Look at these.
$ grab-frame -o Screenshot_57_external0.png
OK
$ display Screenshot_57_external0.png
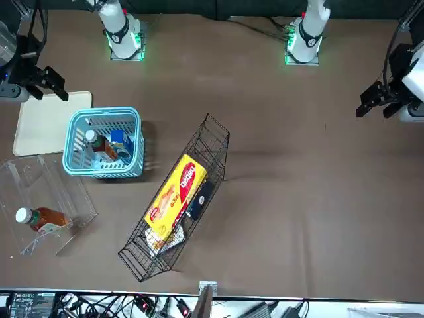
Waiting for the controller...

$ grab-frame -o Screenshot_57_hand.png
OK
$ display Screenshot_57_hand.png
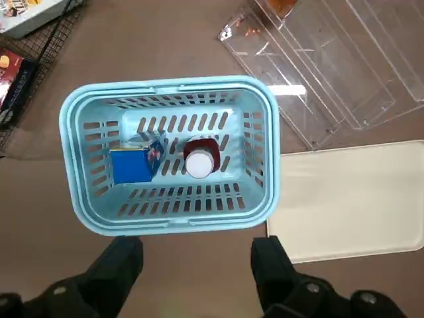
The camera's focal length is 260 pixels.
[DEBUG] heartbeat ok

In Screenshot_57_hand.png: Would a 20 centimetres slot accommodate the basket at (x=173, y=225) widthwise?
No.
